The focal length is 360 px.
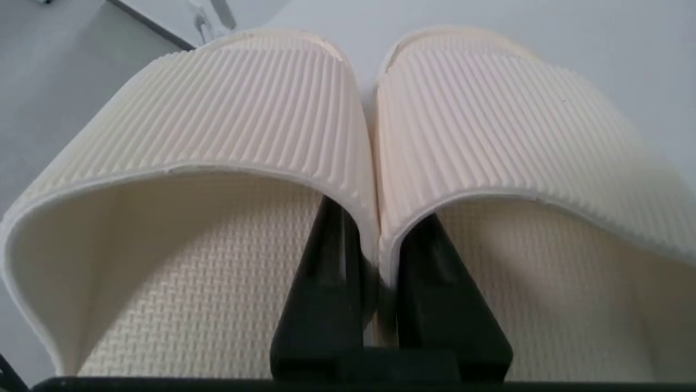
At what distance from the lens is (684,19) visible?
26.2cm

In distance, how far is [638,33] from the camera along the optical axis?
0.856 ft

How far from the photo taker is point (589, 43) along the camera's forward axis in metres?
0.263

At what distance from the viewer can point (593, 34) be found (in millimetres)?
265

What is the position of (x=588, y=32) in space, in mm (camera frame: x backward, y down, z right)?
(-267, -122, 185)

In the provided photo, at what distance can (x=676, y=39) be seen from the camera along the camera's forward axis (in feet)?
0.834

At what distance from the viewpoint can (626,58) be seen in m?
0.253

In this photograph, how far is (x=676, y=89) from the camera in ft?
0.774

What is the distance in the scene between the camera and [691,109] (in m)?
0.228

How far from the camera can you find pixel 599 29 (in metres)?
0.266
